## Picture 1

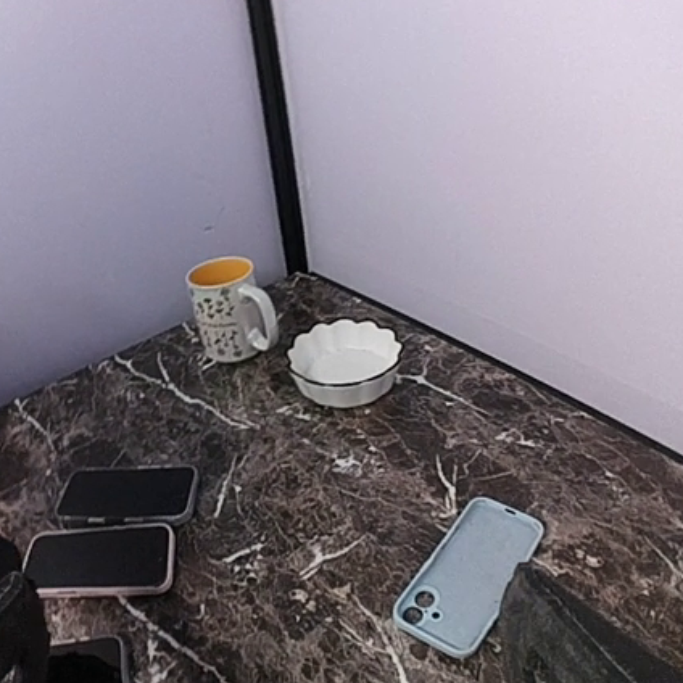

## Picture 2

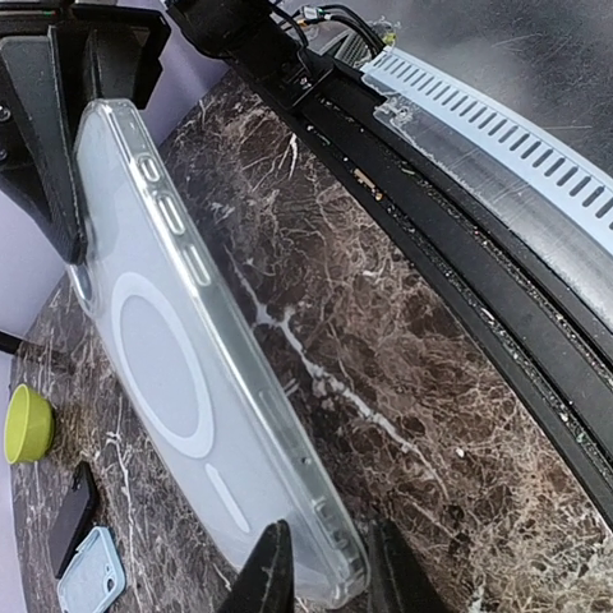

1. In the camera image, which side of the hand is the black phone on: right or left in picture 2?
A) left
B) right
A
